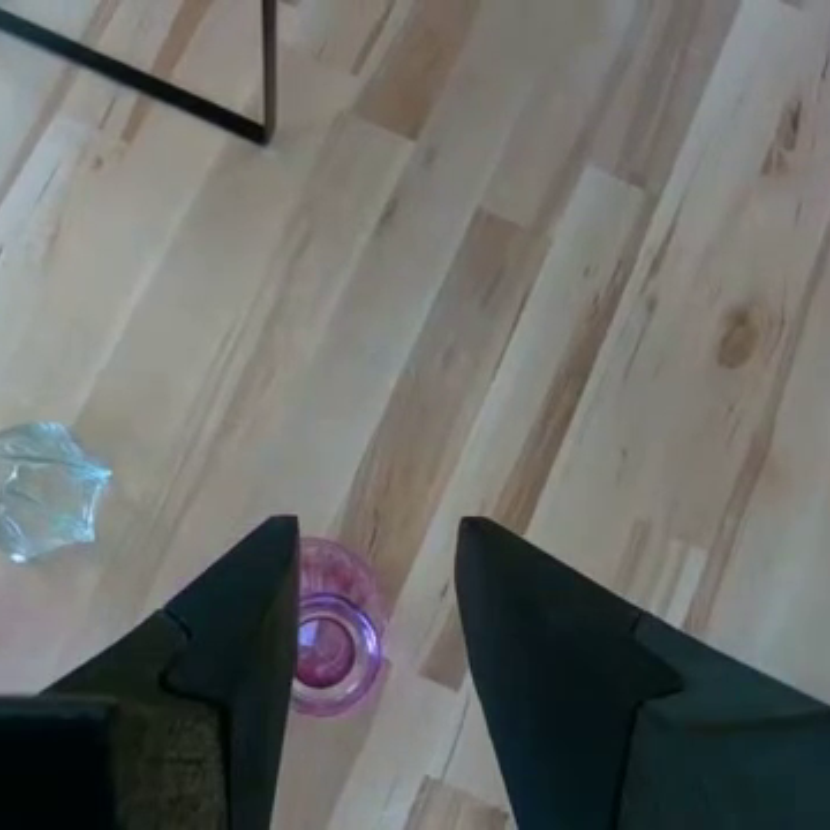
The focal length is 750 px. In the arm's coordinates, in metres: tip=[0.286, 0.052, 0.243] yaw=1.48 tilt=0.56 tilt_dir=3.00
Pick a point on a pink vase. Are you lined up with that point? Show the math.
Pink vase: pixel (333, 651)
Where the gripper would land: (329, 574)
Gap right in the picture ≈ -0.004 m
Gap up in the picture ≈ -0.023 m
Picture right, in the arm's axes = (cos(yaw), sin(yaw)) = (cos(1.48), sin(1.48)) = (0.091, 0.996)
Picture up, in the arm's axes = (-sin(yaw), cos(yaw)) = (-0.996, 0.091)
Move = gap right × picture right + gap up × picture up = -0.004 × (0.091, 0.996) + (-0.023) × (-0.996, 0.091) = (0.023, -0.006) m
Goal = tip + move = (0.286, 0.052) + (0.023, -0.006) = (0.309, 0.046) m
Length of the move = √(0.023² + (-0.006)²) = 0.024 m
Lined up (within 0.02 m)? 0.024 ≥ 0.02, so no
